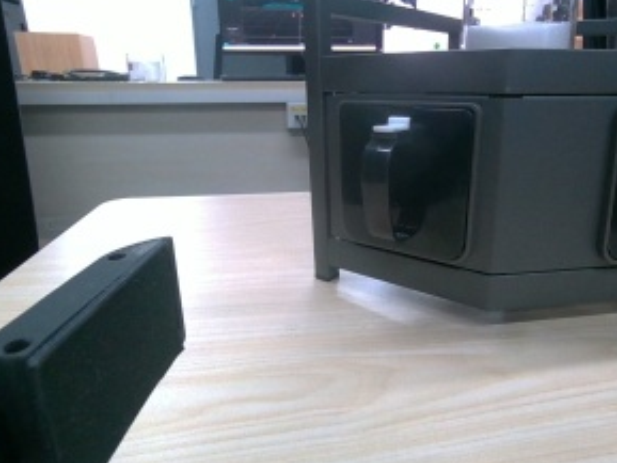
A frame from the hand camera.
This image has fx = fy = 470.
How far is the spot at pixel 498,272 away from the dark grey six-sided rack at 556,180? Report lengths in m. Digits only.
0.052
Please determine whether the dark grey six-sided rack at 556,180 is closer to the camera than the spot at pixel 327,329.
yes
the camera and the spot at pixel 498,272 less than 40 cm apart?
yes
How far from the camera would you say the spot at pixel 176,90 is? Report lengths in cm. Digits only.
149.7
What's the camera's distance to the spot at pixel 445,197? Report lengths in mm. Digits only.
224
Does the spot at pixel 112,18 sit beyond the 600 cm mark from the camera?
no
